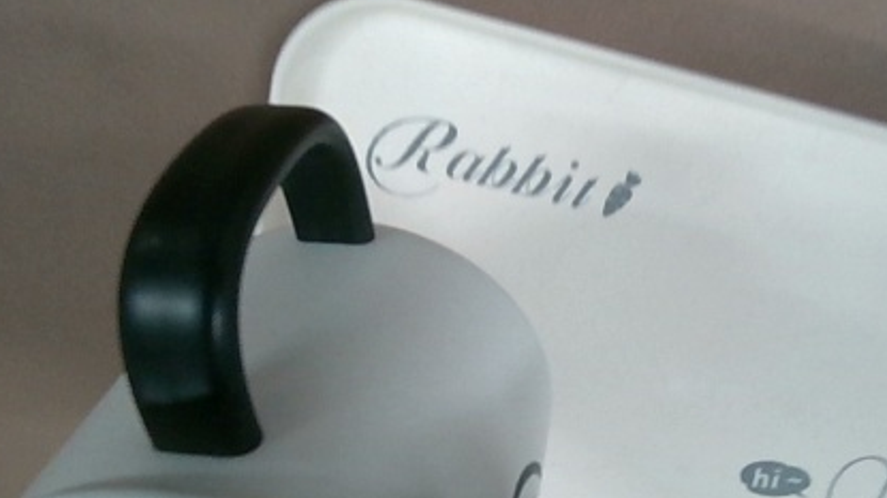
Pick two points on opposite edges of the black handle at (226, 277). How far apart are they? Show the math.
Real size ≈ 5.3 cm
Edges: (145, 425), (319, 111)
Size in pixels = sqrt((319 - 145)^2 + (425 - 111)^2) = 359 px
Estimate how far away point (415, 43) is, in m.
0.249
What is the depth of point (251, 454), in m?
0.116
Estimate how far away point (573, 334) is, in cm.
29.0
